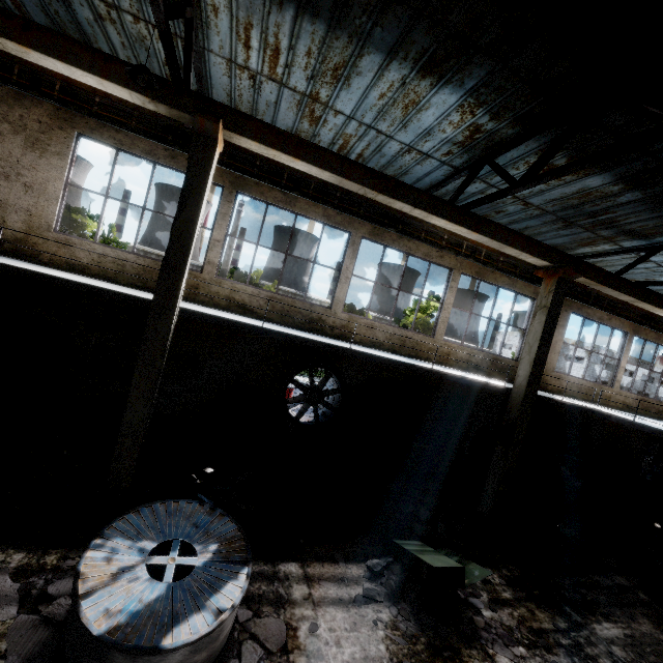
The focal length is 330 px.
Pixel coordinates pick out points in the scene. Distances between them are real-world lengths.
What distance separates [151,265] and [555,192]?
446 inches

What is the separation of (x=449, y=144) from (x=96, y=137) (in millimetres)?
9048

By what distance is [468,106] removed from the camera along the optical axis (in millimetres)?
6816

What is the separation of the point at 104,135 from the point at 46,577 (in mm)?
9712

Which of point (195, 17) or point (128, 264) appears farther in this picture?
point (128, 264)

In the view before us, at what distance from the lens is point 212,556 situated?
4.56 meters

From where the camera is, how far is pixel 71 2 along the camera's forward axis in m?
6.80

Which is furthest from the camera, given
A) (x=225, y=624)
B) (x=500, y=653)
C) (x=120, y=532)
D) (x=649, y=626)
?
(x=649, y=626)

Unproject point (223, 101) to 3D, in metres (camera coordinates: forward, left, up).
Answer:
(8.81, 2.88, 6.13)

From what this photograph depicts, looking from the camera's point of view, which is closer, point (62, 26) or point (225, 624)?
point (225, 624)

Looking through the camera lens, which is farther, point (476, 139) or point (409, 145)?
point (409, 145)

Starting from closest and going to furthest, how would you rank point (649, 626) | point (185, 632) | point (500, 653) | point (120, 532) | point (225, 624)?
point (185, 632), point (225, 624), point (120, 532), point (500, 653), point (649, 626)

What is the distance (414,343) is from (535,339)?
3.71m

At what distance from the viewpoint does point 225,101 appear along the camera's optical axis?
28.8 ft

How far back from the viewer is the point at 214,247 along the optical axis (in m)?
9.73

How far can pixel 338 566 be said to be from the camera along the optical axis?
21.4 feet

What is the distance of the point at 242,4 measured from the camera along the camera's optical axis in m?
5.85

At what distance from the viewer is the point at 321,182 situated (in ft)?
34.2

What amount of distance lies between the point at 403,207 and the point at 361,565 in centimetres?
805

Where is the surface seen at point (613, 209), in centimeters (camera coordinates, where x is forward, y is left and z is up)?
(914, -778, 336)

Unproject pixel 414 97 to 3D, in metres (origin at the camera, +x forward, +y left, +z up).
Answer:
(6.97, -1.75, 4.91)

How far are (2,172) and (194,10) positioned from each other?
6.28 meters

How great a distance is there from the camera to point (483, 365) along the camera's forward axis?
12.9 metres
